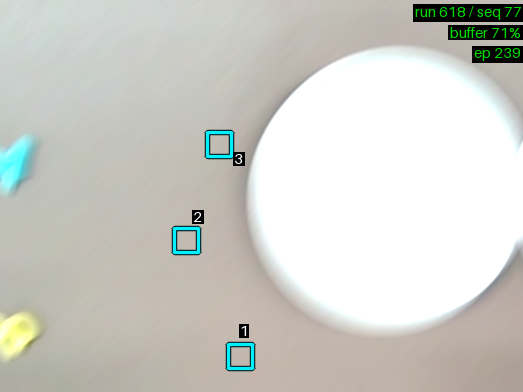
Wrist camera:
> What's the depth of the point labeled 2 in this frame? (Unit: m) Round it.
Depth: 0.56 m.
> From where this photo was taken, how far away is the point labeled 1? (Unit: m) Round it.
Looks like 0.57 m.
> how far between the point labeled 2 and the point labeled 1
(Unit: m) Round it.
Straight line: 0.10 m.
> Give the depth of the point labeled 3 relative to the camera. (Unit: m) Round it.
About 0.55 m.
